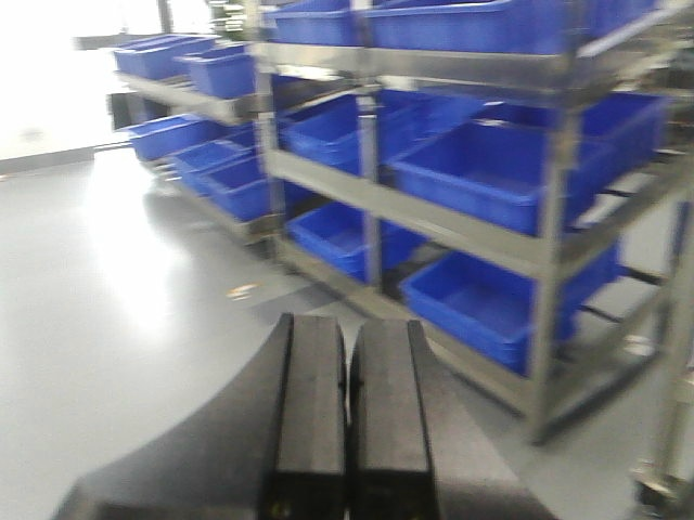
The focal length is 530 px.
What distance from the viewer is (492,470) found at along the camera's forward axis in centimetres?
7.0

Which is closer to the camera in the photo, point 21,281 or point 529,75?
point 529,75

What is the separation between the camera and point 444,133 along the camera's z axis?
170.5cm

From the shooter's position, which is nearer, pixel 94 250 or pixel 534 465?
pixel 534 465

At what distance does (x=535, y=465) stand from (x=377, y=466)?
144.4cm

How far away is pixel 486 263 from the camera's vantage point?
6.089 ft

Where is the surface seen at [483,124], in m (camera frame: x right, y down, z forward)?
(0.463, -0.350, 1.677)

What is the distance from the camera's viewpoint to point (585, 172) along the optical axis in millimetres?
1327

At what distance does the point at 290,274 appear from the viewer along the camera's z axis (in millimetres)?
2307

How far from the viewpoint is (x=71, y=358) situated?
1.808 meters

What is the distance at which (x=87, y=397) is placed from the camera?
5.304ft

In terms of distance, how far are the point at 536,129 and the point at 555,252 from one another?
51.7 centimetres

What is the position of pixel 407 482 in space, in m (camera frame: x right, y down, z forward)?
(0.009, 0.031, 0.069)

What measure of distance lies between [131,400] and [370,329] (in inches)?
66.00

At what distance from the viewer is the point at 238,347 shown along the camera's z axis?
1816 mm

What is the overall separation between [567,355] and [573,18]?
986mm

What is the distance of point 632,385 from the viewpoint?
5.202 ft

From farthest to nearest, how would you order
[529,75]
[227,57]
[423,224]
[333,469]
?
[227,57]
[423,224]
[529,75]
[333,469]

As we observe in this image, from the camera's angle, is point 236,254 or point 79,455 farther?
point 236,254

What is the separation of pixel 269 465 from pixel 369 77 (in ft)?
5.007

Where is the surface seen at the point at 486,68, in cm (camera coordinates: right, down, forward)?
(34.8, -38.5, 123.7)

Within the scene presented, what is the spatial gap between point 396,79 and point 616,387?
1.093m

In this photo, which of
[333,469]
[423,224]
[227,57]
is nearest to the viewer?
[333,469]
